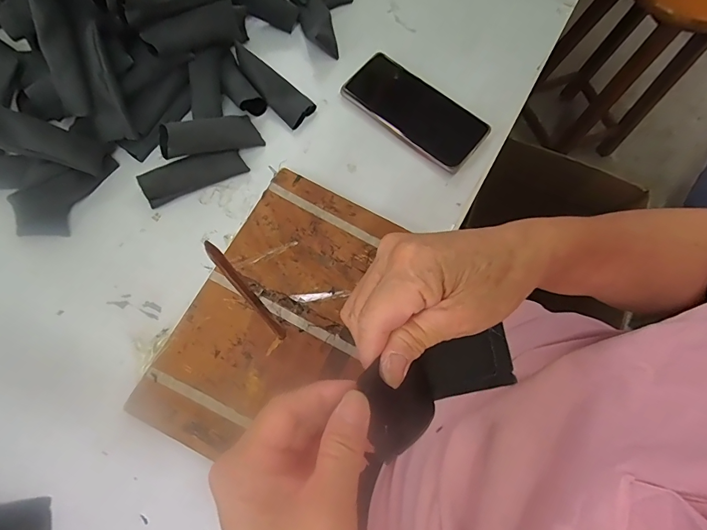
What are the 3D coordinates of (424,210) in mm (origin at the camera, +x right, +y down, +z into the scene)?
(75, -58, 436)

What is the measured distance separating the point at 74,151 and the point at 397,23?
1.300 ft

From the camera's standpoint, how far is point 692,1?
873mm

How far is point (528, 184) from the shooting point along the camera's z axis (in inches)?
35.47

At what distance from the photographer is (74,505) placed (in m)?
0.316

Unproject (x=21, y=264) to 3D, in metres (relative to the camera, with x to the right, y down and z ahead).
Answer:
(-0.326, 0.000, 0.379)

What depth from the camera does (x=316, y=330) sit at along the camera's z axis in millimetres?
372

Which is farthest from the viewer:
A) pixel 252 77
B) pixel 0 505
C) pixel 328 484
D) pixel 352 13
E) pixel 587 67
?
pixel 587 67

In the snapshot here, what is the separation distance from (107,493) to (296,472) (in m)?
0.265

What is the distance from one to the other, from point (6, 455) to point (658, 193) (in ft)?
5.915

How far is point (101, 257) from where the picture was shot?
1.276 ft

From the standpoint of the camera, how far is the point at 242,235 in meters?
0.395

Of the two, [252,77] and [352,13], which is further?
[352,13]

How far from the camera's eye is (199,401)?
34.2 centimetres

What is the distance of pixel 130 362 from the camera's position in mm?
351

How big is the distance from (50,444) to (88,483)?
4.8 cm

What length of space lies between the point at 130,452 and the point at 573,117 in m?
1.496

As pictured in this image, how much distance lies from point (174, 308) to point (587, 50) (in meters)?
1.626

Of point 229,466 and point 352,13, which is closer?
point 229,466

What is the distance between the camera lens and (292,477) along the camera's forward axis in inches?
6.37

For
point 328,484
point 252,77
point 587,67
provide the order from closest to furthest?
point 328,484
point 252,77
point 587,67

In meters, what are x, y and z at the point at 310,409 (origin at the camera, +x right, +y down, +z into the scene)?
(-0.021, 0.068, 0.186)

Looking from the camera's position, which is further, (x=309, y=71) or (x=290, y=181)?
(x=309, y=71)
